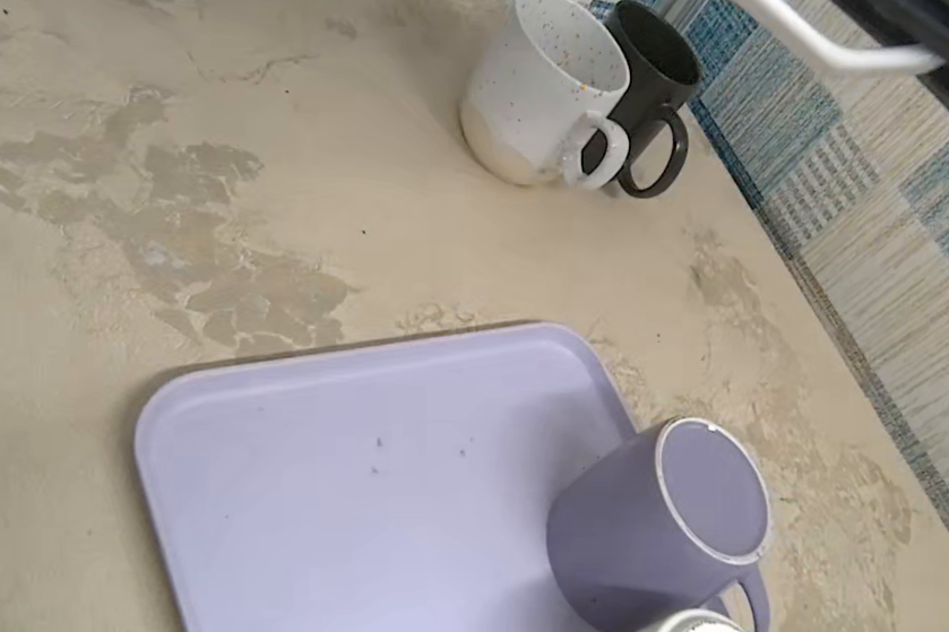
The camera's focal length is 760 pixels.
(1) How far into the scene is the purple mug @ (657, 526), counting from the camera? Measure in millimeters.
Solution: 343 millimetres
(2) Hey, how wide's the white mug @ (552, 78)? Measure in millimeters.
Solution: 105 millimetres
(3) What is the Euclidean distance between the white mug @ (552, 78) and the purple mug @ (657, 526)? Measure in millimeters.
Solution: 273 millimetres
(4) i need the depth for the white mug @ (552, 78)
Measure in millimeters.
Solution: 470 millimetres
